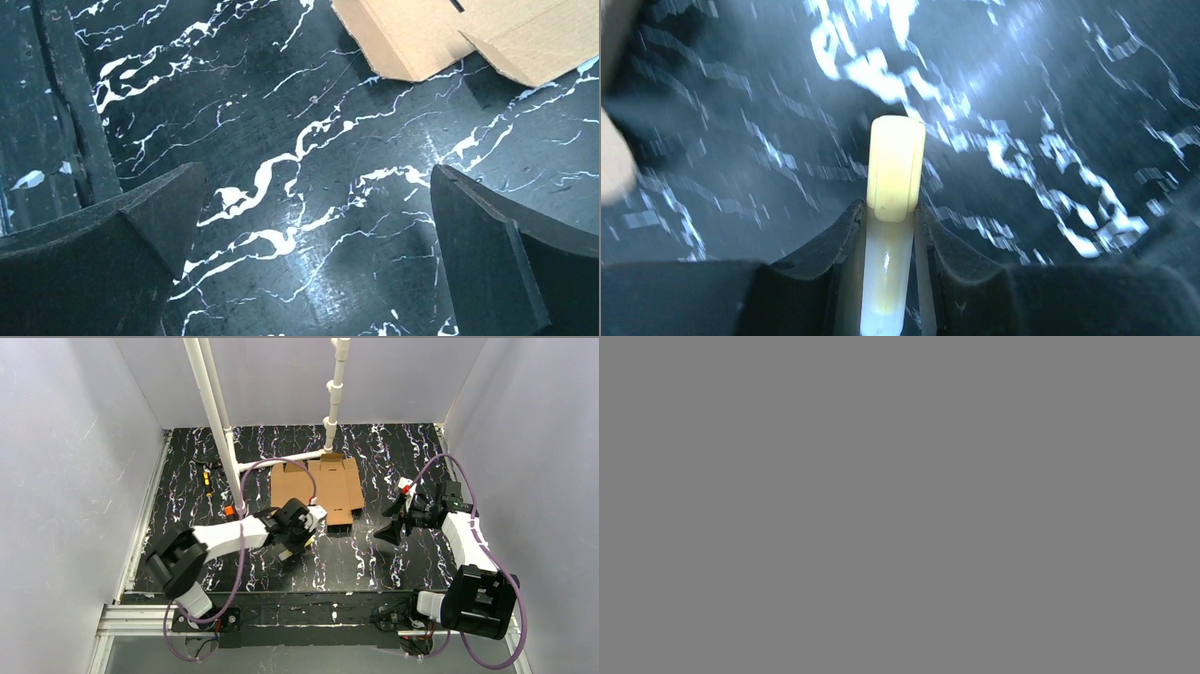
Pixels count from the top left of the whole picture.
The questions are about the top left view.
Compared with the jaws, the dark rail at x=54, y=57 is off to the left.
The approach depth from the fingertips to the dark rail at x=54, y=57 is about 193 mm.
